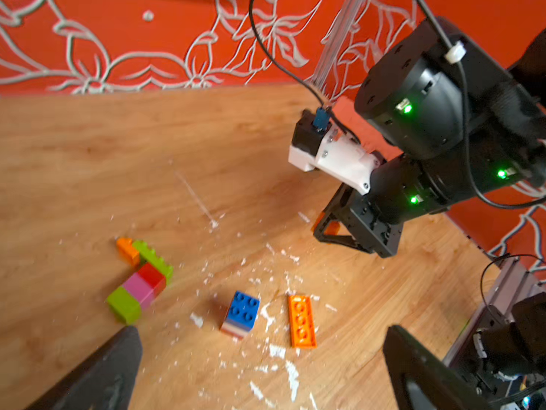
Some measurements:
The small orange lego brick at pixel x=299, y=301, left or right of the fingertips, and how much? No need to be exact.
The side offset from the fingertips to the small orange lego brick at pixel x=299, y=301 works out to 6 centimetres right.

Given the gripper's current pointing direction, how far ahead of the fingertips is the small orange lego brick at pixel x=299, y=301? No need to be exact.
Moving straight along its axis, the tool tip reaches the level of the small orange lego brick at pixel x=299, y=301 after 20 centimetres.

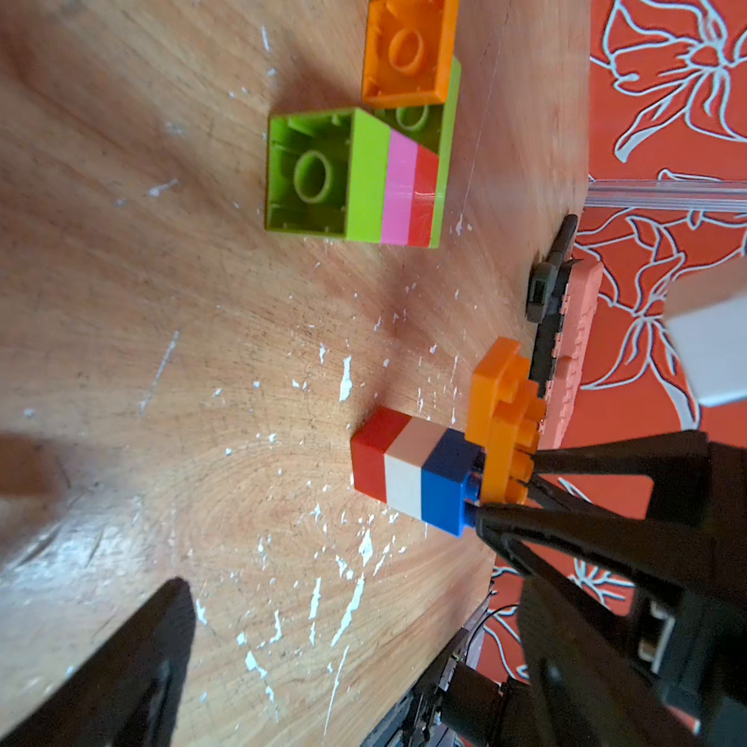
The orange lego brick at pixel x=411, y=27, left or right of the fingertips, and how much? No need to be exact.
The side offset from the fingertips to the orange lego brick at pixel x=411, y=27 works out to 2 centimetres right.

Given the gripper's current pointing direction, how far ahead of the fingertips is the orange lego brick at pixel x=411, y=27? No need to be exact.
Moving straight along its axis, the tool tip reaches the level of the orange lego brick at pixel x=411, y=27 after 12 centimetres.

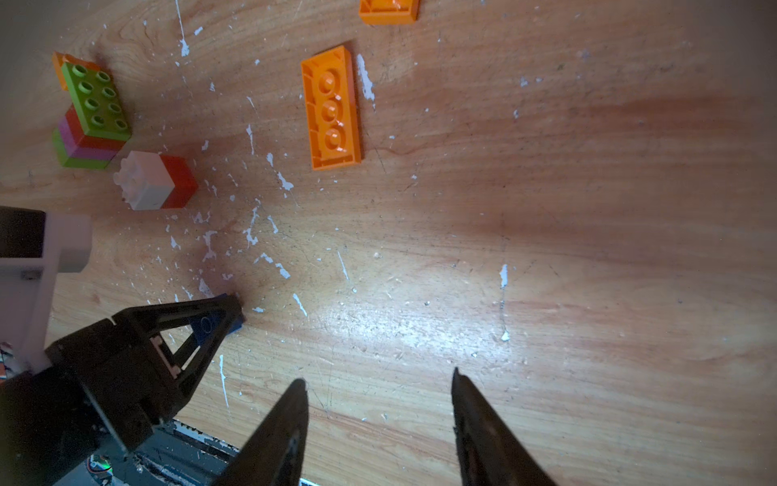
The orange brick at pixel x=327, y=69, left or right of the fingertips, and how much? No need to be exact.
The side offset from the fingertips to the orange brick at pixel x=327, y=69 works out to 3 centimetres left.

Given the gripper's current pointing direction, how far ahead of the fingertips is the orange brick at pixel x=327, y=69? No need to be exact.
Moving straight along its axis, the tool tip reaches the level of the orange brick at pixel x=327, y=69 after 13 centimetres.

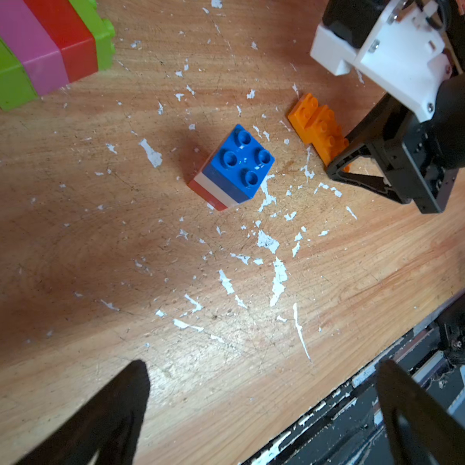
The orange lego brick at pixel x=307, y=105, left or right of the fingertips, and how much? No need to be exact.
The side offset from the fingertips to the orange lego brick at pixel x=307, y=105 works out to 4 centimetres right.

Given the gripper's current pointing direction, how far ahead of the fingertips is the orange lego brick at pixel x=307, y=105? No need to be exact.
Moving straight along its axis, the tool tip reaches the level of the orange lego brick at pixel x=307, y=105 after 21 centimetres.

